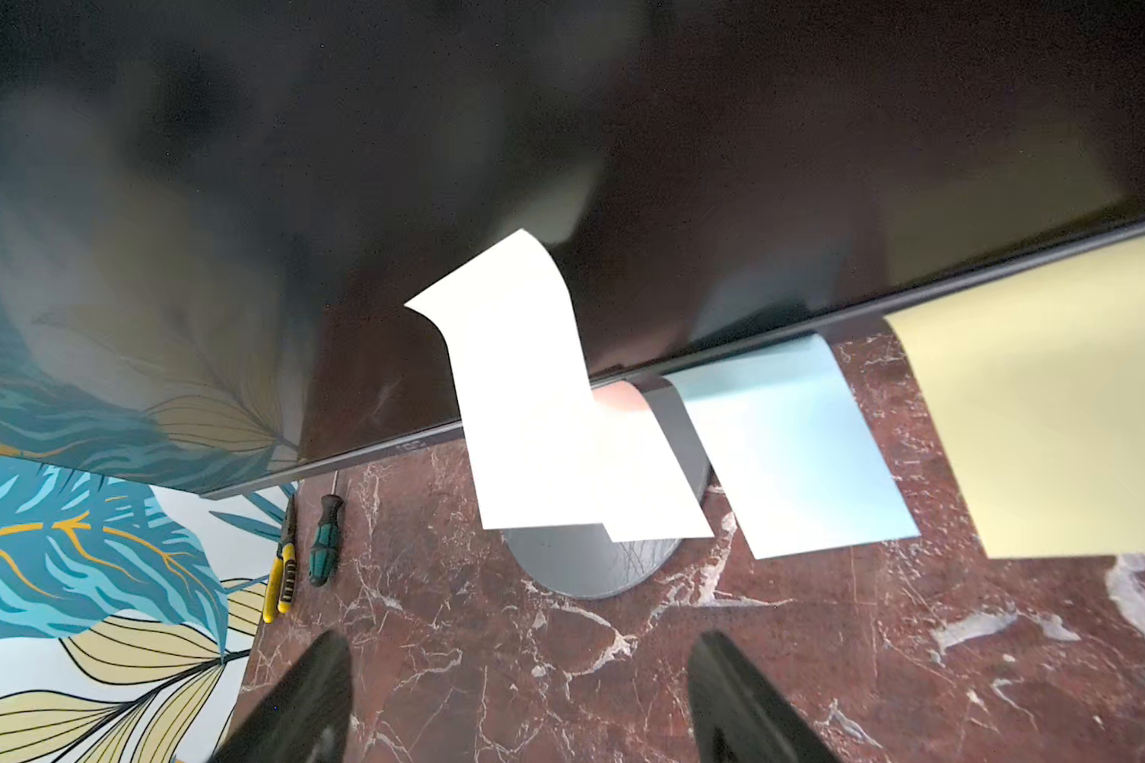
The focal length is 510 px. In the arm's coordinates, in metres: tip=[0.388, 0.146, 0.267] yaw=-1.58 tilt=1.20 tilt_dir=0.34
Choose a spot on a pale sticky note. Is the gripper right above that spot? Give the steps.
Pale sticky note: at (775, 414)
Spot straight below the gripper: (859, 713)
Error right in the image ≈ 0.035 m (measured parallel to the ground, though from here the point appears left of the landing spot)
Error up in the image ≈ 0.073 m
Image right, in the arm's axes = (cos(yaw), sin(yaw)) = (cos(-1.58), sin(-1.58)) = (-0.009, -1.000)
Image up, in the arm's axes = (-sin(yaw), cos(yaw)) = (1.000, -0.009)
Move = error right × image right + error up × image up = 0.035 × (-0.009, -1.000) + 0.073 × (1.000, -0.009) = (0.073, -0.036) m
Goal = tip + move = (0.388, 0.146) + (0.073, -0.036) = (0.461, 0.110) m
Length of the move = √(0.073² + (-0.036)²) = 0.081 m
Lined up (within 0.02 m)? 0.081 ≥ 0.02, so no
